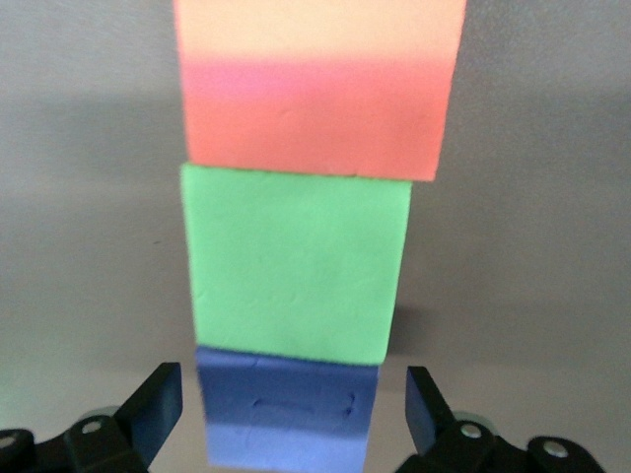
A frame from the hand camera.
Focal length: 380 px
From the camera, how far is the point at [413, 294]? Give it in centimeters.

17.0 cm

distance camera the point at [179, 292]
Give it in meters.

0.185 m

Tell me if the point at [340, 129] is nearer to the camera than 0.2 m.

yep

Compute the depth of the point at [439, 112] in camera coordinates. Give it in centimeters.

8.8 cm

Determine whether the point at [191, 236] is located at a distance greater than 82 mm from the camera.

yep

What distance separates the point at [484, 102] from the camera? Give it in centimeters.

13.4 cm

